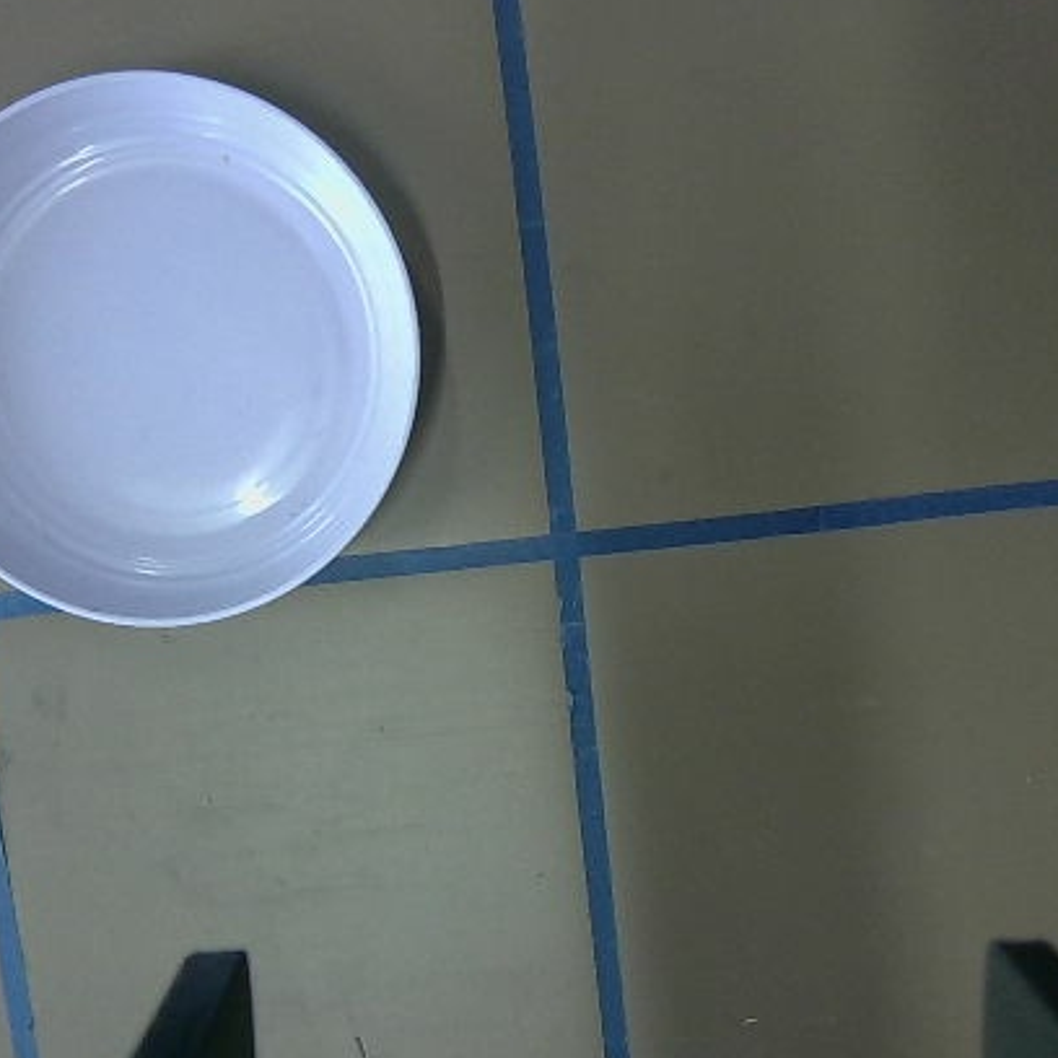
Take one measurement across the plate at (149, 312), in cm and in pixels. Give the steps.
True size ≈ 20.0 cm
Edge pixels: (149, 71), (149, 623)
Apparent size = 623 - 71 = 552 px
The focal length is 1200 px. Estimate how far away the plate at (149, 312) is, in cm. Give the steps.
Distance = focal length × true size / apparent size = 1200 × 20.0 / 552 = 43.5 cm
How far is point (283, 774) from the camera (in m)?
0.48
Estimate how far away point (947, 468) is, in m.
0.46
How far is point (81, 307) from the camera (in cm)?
45.7
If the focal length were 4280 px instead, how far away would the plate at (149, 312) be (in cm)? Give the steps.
Distance = focal length × true size / apparent size = 4280 × 20.0 / 552 = 155.1 cm
